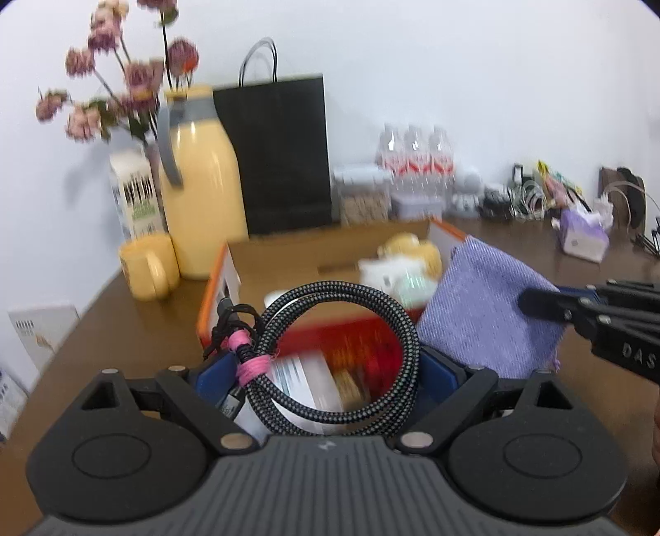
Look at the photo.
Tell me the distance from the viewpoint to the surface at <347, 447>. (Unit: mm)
~58 millimetres
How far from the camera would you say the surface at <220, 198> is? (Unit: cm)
~45.5 centimetres
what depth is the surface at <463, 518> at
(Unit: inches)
~1.4 inches
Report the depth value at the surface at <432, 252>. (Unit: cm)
~39.2 centimetres
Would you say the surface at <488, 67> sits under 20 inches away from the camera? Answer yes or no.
No
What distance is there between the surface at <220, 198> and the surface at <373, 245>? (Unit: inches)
~10.0 inches
